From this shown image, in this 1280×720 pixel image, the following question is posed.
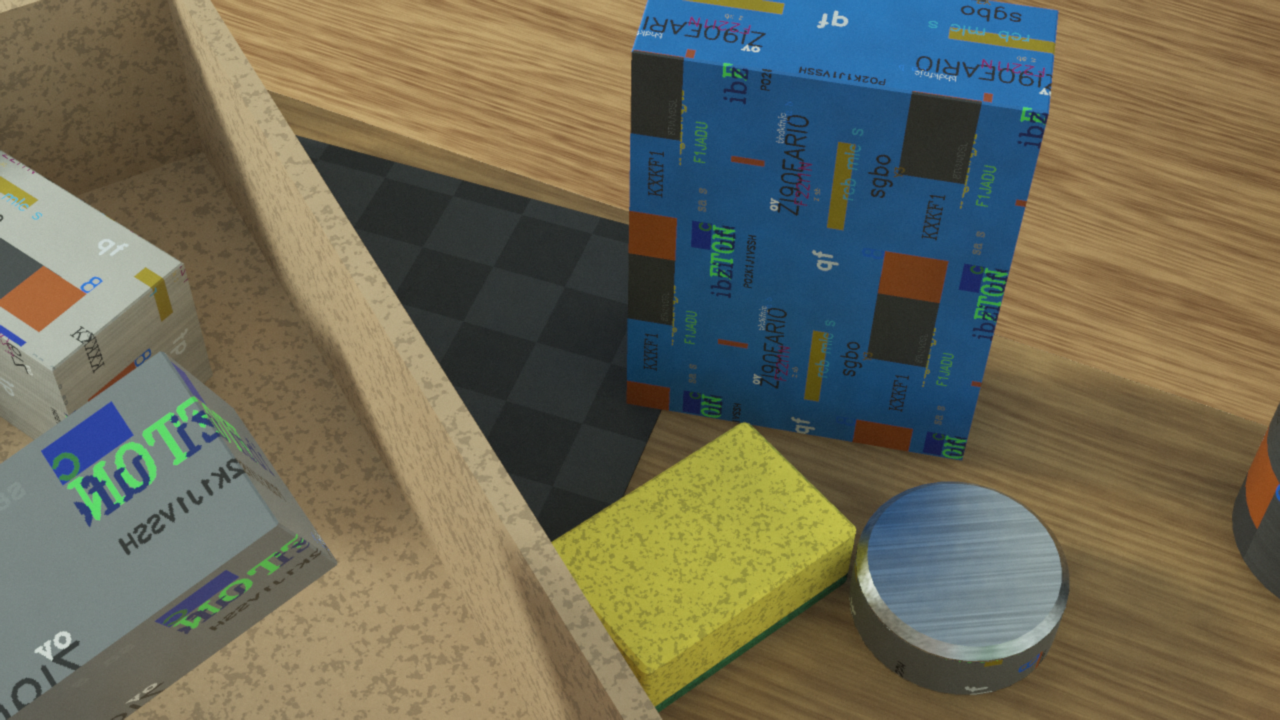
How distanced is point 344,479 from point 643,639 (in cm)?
16.5

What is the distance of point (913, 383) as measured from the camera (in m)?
0.773

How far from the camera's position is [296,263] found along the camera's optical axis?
2.640 ft

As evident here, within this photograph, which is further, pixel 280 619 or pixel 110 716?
pixel 280 619

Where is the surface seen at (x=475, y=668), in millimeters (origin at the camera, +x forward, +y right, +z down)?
(735, -65, 123)

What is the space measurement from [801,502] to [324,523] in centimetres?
20.1

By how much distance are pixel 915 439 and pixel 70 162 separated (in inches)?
16.52

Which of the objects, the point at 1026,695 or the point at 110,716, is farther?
the point at 1026,695

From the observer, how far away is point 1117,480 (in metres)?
0.804

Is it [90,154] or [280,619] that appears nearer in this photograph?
[280,619]

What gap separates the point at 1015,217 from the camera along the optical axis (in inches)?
27.14

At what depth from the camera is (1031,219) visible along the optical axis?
1.861m

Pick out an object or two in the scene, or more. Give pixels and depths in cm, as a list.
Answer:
- can [958,588]: 72.7 cm
- sponge [707,560]: 72.7 cm

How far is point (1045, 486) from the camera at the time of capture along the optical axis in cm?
80.2

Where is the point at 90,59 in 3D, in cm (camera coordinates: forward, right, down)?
(84.6, -25.2, -13.8)

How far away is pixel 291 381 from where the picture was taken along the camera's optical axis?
32.53 inches

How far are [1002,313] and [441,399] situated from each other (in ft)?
3.896

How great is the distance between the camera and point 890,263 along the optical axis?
2.367ft
